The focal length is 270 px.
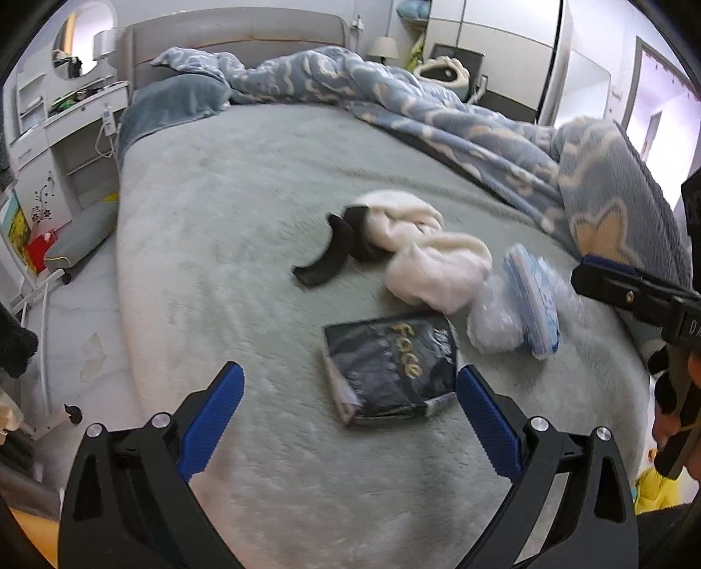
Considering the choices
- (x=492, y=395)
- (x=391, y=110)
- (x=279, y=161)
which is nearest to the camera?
(x=492, y=395)

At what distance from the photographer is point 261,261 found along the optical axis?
200 millimetres

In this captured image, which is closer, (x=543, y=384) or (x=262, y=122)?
(x=543, y=384)

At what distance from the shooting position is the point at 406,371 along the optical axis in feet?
0.419

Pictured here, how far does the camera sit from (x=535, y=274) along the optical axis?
5.43 inches

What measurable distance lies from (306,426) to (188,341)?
9.5cm

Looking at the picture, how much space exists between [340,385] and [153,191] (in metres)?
0.366

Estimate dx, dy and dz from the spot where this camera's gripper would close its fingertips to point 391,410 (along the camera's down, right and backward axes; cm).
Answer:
(2.1, 2.0, 1.6)

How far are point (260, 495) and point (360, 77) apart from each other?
0.808m

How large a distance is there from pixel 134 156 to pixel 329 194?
1.744ft

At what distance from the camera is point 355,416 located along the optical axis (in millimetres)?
113

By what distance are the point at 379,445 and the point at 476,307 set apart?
10.3cm

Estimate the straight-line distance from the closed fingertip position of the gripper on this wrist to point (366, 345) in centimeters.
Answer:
1.2

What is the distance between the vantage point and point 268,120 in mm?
537

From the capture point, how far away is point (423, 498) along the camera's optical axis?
9.7 cm

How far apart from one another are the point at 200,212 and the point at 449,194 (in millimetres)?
297

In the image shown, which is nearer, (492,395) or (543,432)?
(543,432)

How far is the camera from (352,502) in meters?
0.096

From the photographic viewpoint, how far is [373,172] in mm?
327

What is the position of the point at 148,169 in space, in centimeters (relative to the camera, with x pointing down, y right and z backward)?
(-21.1, -35.0, -33.9)

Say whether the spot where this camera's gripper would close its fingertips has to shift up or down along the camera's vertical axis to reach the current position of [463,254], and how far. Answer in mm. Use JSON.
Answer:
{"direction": "up", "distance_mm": 56}

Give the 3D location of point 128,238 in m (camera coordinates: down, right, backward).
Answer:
(-0.060, -0.256, -0.232)

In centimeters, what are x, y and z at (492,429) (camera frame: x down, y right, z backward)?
(4.7, 4.9, -7.3)

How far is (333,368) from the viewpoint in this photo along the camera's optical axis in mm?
126

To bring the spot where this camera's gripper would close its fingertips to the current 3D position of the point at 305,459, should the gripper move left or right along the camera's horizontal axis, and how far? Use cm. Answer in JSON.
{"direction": "left", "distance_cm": 2.0}

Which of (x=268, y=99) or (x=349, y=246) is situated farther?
(x=268, y=99)

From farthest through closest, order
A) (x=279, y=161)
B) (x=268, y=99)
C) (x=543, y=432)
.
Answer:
(x=268, y=99) → (x=279, y=161) → (x=543, y=432)
